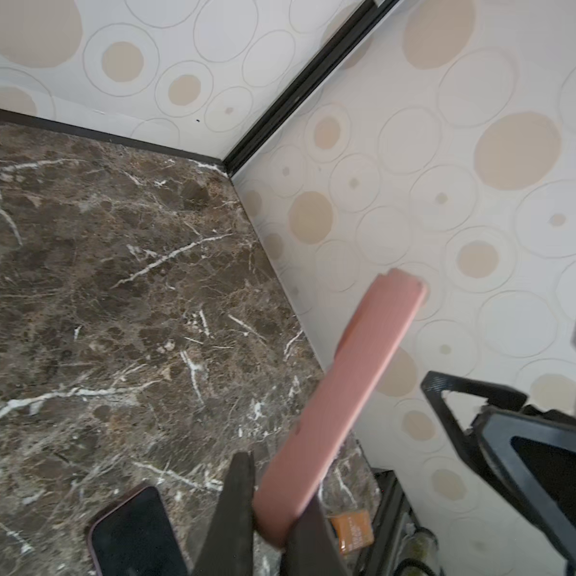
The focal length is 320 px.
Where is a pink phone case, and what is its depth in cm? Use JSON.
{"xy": [383, 317], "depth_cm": 8.0}
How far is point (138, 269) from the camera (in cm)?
43.7
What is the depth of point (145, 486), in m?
0.329
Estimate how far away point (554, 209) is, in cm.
47.5
